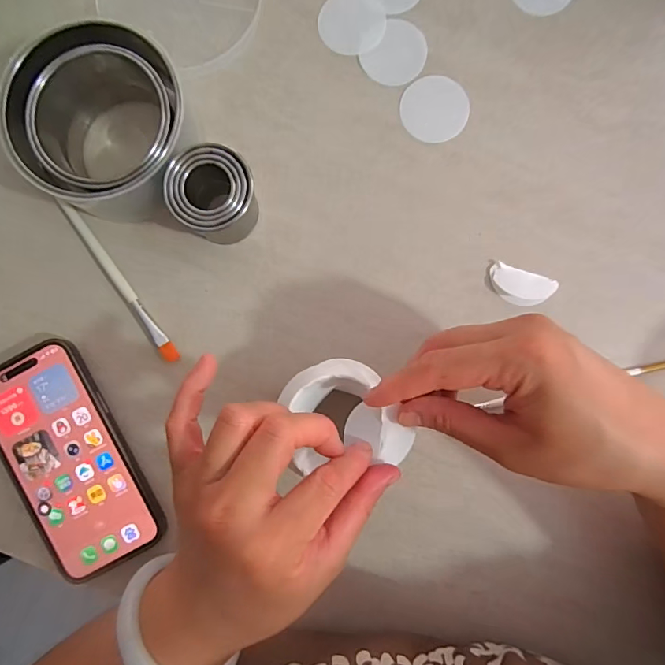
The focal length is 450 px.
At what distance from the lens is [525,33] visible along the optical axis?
0.34m

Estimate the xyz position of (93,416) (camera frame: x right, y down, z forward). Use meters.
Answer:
(-0.167, 0.059, 0.304)

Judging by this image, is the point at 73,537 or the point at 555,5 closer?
the point at 73,537

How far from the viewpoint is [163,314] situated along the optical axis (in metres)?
0.32

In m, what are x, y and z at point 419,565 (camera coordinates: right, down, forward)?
(0.061, 0.164, 0.318)

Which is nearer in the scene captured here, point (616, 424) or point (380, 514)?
point (616, 424)

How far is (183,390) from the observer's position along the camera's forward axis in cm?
23.5

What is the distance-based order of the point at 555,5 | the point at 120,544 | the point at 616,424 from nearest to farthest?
the point at 616,424 → the point at 120,544 → the point at 555,5

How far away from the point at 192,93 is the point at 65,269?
0.526 feet

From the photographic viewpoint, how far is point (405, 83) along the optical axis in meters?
0.33

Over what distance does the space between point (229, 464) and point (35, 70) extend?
26.7cm

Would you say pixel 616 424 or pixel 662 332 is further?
pixel 662 332

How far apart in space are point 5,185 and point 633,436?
1.399ft

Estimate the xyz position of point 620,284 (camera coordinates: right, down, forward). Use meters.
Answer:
(0.205, -0.034, 0.330)

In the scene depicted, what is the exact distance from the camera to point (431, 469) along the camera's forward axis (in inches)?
12.71

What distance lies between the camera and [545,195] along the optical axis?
1.080 ft

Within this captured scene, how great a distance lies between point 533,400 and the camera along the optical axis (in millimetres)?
208

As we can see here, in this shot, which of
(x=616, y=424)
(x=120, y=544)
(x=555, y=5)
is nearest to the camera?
(x=616, y=424)

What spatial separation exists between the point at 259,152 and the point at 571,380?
0.831 ft

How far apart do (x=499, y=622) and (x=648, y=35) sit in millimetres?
438

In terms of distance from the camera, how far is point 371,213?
1.079 ft

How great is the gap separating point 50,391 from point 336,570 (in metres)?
0.23

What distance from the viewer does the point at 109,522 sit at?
0.30 metres
